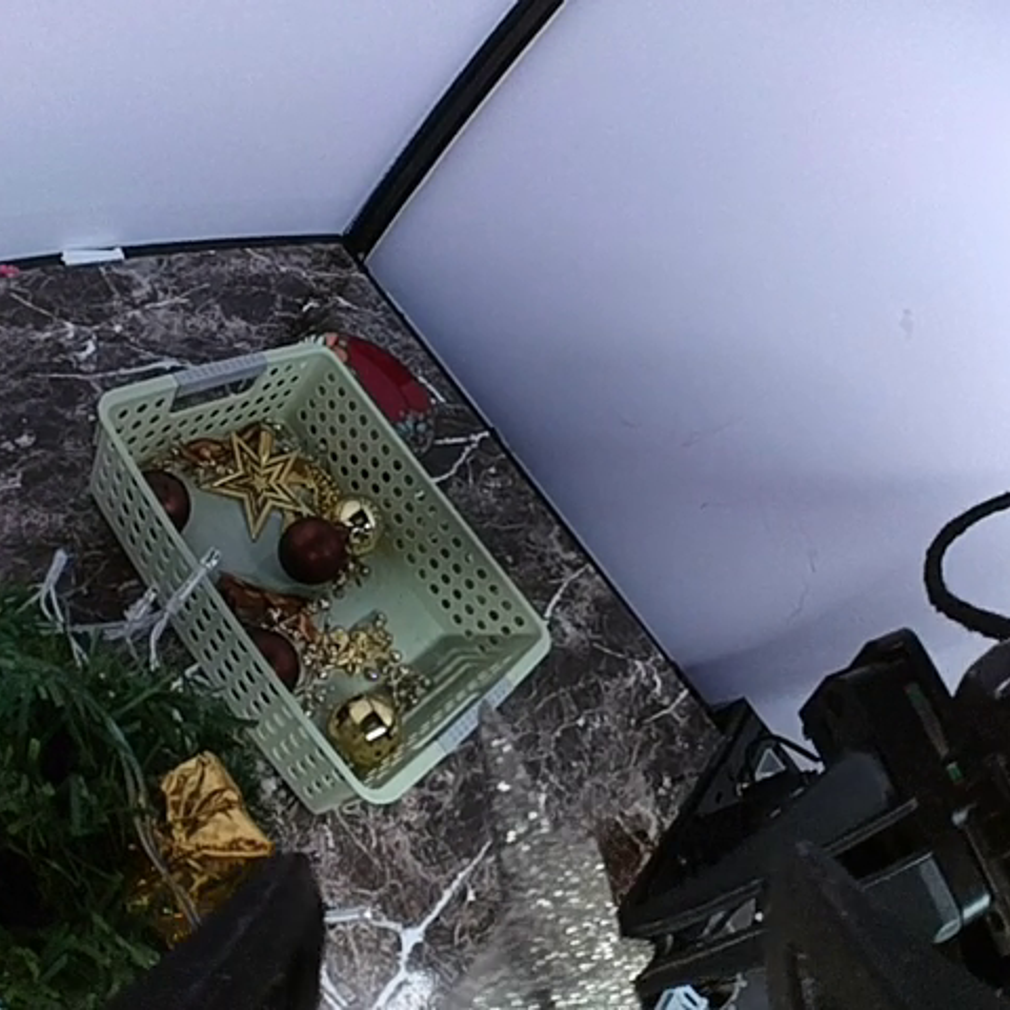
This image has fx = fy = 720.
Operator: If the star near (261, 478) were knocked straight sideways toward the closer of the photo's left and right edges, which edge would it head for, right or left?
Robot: left
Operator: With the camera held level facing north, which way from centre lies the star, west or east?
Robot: west
